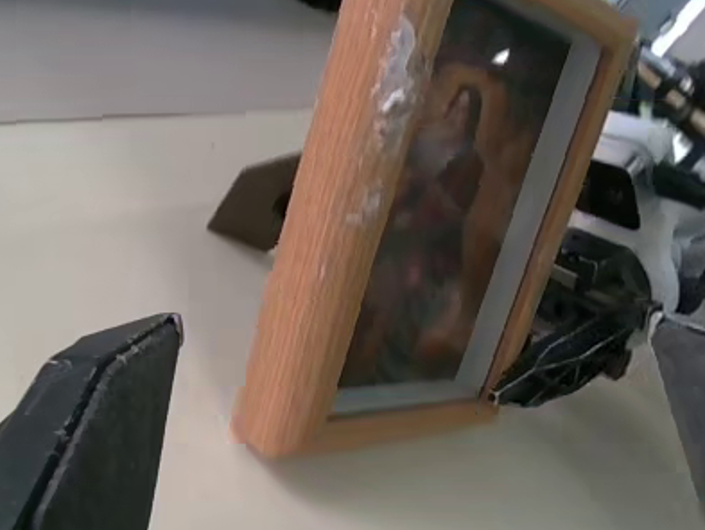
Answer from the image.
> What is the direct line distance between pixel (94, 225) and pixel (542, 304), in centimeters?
18.1 cm
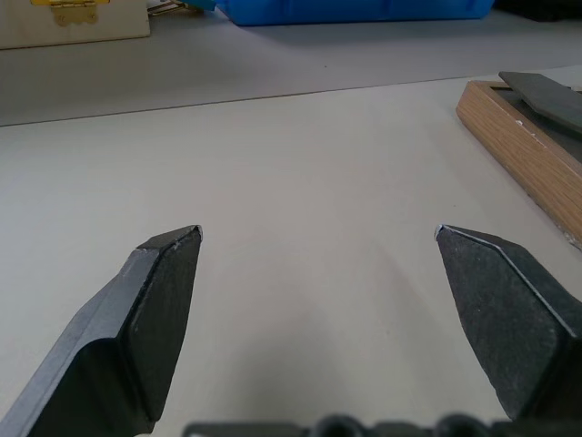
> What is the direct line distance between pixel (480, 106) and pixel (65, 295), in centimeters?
24.3 cm
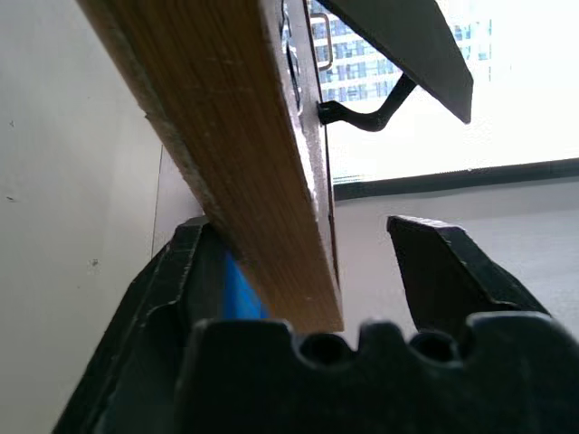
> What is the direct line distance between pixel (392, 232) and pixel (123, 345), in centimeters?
8.3 cm
